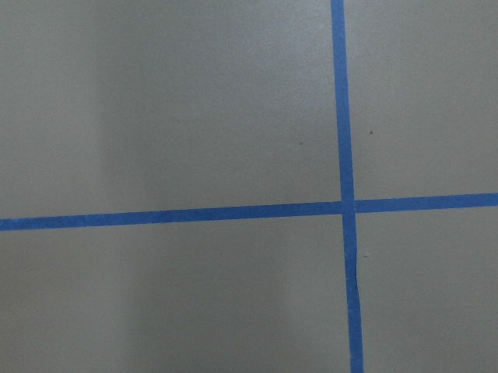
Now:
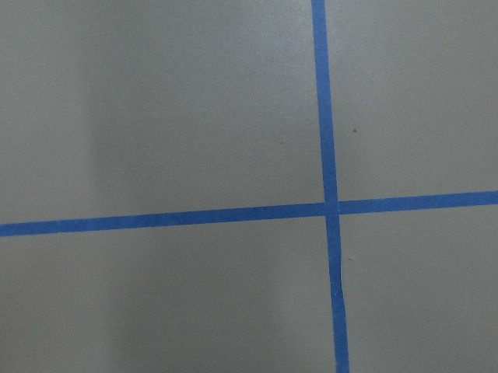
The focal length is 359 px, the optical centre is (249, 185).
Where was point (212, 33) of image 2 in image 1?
[236, 37]
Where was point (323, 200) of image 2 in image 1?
[340, 199]
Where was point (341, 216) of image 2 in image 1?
[357, 214]
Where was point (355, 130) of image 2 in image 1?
[371, 132]
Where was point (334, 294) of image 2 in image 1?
[349, 289]
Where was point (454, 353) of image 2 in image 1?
[466, 349]
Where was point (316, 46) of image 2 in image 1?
[335, 51]
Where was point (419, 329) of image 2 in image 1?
[432, 325]
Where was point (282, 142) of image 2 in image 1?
[301, 143]
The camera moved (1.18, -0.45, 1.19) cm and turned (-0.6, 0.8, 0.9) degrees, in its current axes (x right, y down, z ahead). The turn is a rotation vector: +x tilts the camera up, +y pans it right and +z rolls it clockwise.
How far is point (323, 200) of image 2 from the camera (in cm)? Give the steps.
Match in image 1: (340, 199)
Lens distortion: small
Without the rotation = (340, 199) rotated by (0.6, -0.8, -0.9) degrees = (335, 194)
Disparity in x = 335 - 323 = 12 px
Pixels from centre = 335 - 249 = 86 px
Depth = (focal length * move right - pixels from centre * move ahead) / disparity = (359 * 1.18 - 86 * 1.19) / 12 = (423.62 - 102.34) / 12 = 321.28 / 12 = 26.8 cm
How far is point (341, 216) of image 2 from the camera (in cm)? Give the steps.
Match in image 1: (357, 214)
Lens distortion: small
Without the rotation = (357, 214) rotated by (0.6, -0.8, -0.9) degrees = (352, 208)
Disparity in x = 352 - 341 = 11 px
Pixels from centre = 352 - 249 = 103 px
Depth = (focal length * move right - pixels from centre * move ahead) / disparity = (359 * 1.18 - 103 * 1.19) / 11 = (423.62 - 122.57) / 11 = 301.05 / 11 = 27.4 cm
